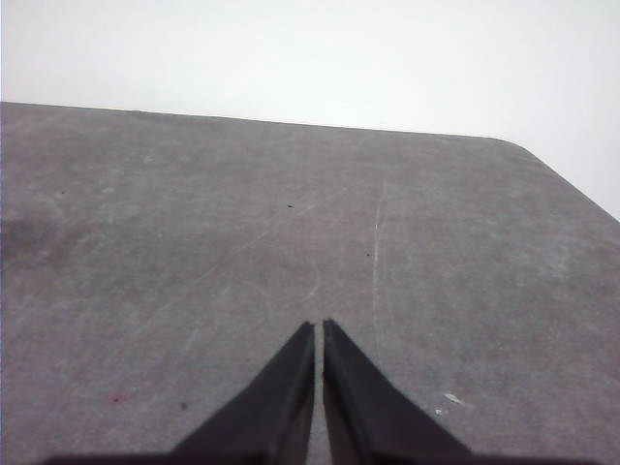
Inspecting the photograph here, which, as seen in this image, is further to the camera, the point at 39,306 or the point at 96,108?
the point at 96,108

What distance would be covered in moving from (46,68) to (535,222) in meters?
0.701

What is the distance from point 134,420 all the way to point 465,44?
637mm

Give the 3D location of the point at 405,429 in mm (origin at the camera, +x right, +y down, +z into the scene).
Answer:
(14, 33, 72)

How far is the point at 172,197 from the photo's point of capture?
1.481ft

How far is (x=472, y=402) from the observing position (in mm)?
261

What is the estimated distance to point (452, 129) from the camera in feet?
2.322

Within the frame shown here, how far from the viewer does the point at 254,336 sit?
0.292 m

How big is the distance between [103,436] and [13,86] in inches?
25.66

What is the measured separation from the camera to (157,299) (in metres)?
0.314

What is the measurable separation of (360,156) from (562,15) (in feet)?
1.156

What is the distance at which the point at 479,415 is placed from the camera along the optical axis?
0.254m

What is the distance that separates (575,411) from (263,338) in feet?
0.642

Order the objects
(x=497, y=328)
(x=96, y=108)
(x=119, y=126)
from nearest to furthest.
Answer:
(x=497, y=328) < (x=119, y=126) < (x=96, y=108)

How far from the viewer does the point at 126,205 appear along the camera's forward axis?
0.427 meters

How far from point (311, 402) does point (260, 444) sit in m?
0.038

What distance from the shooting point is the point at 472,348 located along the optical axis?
0.987ft

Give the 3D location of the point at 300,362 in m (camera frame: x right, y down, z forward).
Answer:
(-0.004, 0.029, 0.097)

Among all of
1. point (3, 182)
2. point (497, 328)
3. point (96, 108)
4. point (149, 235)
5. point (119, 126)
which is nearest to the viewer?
point (497, 328)

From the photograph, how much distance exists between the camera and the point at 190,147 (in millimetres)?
573

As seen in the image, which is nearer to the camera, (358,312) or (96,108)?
(358,312)

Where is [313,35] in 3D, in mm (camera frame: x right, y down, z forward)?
(-7, -283, 635)
